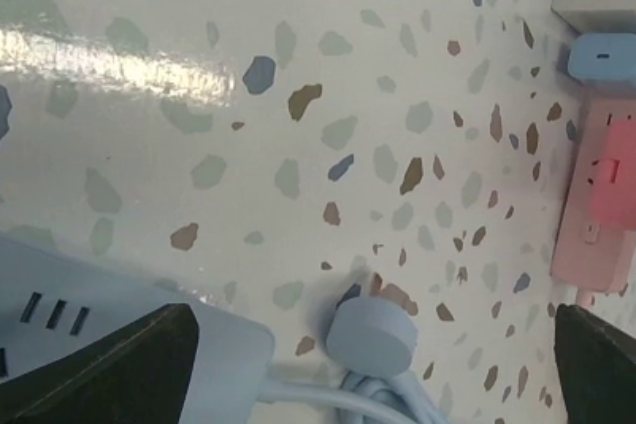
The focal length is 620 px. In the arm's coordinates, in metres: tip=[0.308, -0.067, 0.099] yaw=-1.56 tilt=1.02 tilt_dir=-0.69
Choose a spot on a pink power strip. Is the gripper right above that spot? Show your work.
Pink power strip: pixel (592, 259)
Going straight down, the gripper lands at: (183, 259)
Error right in the image ≈ 0.261 m
Error up in the image ≈ -0.035 m
Image right, in the arm's axes = (cos(yaw), sin(yaw)) = (cos(-1.56), sin(-1.56)) = (0.011, -1.000)
Image up, in the arm's axes = (-sin(yaw), cos(yaw)) = (1.000, 0.011)
Move = error right × image right + error up × image up = 0.261 × (0.011, -1.000) + (-0.035) × (1.000, 0.011) = (-0.032, -0.261) m
Goal = tip + move = (0.308, -0.067) + (-0.032, -0.261) = (0.276, -0.328) m
Distance to move = √((-0.032)² + (-0.261)²) = 0.263 m
Lined up (within 0.02 m)? 0.263 ≥ 0.02, so no
